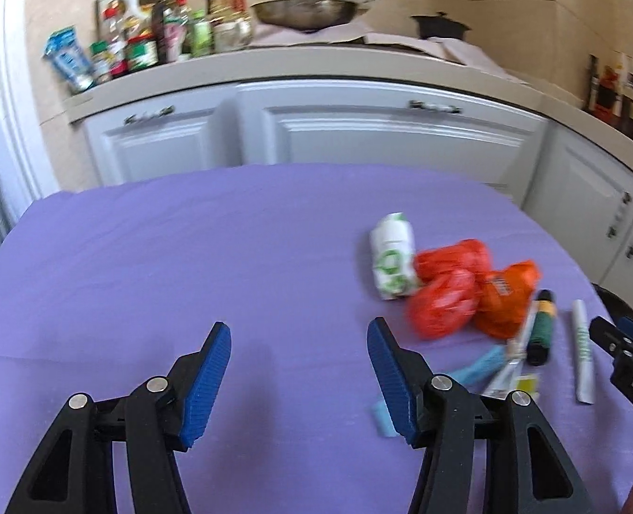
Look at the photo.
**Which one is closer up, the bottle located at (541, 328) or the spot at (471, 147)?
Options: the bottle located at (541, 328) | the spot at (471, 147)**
the bottle located at (541, 328)

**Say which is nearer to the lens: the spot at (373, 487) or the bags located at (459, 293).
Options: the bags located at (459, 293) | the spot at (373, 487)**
the spot at (373, 487)

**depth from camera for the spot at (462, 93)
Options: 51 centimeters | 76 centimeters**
51 centimeters

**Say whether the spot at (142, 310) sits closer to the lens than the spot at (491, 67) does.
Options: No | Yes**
Yes

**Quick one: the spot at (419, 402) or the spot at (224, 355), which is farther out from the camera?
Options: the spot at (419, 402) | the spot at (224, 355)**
the spot at (224, 355)

